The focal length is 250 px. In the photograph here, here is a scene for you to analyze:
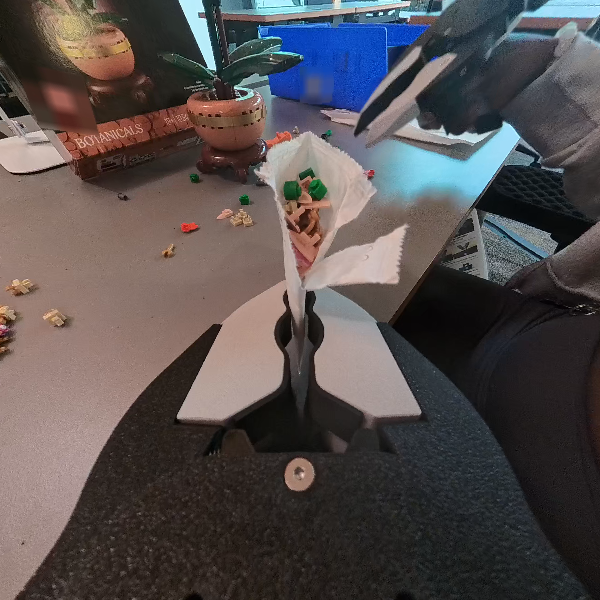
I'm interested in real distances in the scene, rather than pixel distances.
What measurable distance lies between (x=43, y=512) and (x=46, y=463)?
2.0 centimetres

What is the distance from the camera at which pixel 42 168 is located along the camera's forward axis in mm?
315

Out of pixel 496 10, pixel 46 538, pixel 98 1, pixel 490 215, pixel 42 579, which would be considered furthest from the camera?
pixel 490 215

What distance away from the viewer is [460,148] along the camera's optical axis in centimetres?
34.9

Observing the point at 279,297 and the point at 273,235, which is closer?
the point at 279,297

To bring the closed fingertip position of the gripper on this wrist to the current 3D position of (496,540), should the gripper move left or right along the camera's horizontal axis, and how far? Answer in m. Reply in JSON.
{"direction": "right", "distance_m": 0.032}

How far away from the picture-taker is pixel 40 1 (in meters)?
0.223

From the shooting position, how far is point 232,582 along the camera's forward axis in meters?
0.038

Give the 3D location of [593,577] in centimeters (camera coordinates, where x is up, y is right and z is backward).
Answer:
(-15.4, 16.2, -13.9)

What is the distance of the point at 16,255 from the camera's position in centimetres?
21.1

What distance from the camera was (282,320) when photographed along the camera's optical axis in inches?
3.84

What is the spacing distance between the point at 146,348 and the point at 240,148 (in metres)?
0.233

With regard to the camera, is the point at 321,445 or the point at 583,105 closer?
the point at 321,445

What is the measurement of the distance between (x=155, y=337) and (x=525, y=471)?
0.863ft

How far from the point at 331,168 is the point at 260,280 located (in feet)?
0.304

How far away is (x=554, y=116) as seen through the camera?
239 mm

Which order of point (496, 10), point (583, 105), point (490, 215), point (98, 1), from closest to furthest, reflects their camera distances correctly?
point (496, 10)
point (583, 105)
point (98, 1)
point (490, 215)

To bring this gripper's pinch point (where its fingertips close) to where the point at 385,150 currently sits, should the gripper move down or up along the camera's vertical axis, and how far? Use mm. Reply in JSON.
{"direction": "up", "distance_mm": 198}

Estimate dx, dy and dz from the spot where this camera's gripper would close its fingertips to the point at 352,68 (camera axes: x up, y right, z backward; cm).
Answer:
(37.0, 8.6, -26.9)

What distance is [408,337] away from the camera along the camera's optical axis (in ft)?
1.005

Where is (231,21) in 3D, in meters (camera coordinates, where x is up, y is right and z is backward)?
(2.137, -0.526, -1.929)

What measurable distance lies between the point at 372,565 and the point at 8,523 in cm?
15.1

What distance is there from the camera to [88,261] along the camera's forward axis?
0.674 ft

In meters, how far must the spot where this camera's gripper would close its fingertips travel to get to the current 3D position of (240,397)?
0.085

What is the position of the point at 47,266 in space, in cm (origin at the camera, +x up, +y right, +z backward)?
(2.7, -20.2, -20.2)

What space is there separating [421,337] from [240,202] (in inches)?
10.09
